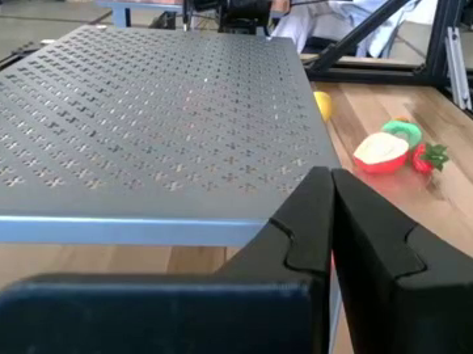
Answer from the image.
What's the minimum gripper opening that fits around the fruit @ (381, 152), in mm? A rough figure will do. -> 60mm
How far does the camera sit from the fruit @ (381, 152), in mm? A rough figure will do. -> 495mm
